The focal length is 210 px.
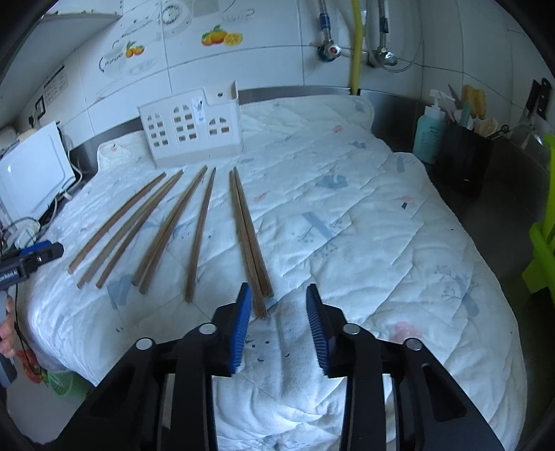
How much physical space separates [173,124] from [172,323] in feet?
1.116

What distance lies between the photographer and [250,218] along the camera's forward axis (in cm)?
22.1

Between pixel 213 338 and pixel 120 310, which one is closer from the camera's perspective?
pixel 213 338

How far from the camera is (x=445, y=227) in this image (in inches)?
7.67

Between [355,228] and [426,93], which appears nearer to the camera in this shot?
[355,228]

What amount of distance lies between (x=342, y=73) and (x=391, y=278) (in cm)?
48.7

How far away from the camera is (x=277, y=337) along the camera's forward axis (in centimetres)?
13.2

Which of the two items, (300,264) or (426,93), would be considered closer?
(300,264)

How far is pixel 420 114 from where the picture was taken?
15.42 inches

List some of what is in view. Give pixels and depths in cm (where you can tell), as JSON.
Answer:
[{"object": "steel counter", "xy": [500, 215]}, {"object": "lime-green rack", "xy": [545, 236]}, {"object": "black caddy", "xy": [465, 156]}, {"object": "green bottle", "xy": [430, 135], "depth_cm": 30.9}]

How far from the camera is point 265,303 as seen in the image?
0.153m

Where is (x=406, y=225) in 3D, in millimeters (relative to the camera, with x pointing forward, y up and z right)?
(202, 11, 141)

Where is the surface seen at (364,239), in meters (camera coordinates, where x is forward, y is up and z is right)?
(0.191, -0.004, 0.083)

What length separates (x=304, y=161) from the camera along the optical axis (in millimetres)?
328

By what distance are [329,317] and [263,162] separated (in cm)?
29.9

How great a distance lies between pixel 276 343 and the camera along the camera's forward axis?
5.04 inches

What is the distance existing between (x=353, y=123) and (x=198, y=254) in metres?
0.462

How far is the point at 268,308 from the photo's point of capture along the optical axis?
5.89 inches
